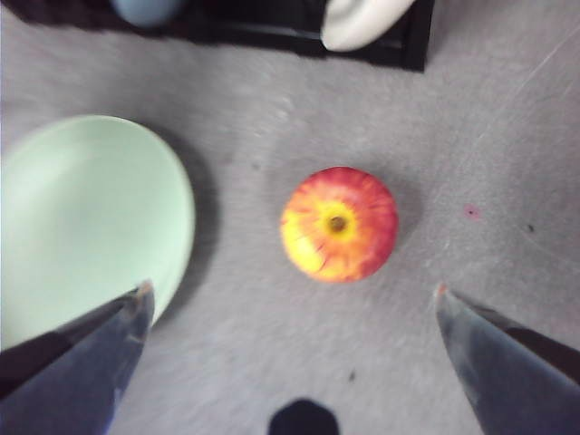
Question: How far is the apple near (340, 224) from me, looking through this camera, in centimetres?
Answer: Looks like 23 centimetres.

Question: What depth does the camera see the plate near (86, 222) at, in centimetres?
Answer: About 33 centimetres from the camera.

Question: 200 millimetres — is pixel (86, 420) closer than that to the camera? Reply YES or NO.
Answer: YES

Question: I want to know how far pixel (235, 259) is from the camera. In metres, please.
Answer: It's about 0.30 metres away.

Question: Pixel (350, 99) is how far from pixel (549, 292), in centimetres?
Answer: My estimate is 19 centimetres.

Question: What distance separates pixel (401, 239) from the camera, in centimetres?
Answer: Roughly 28 centimetres from the viewpoint.

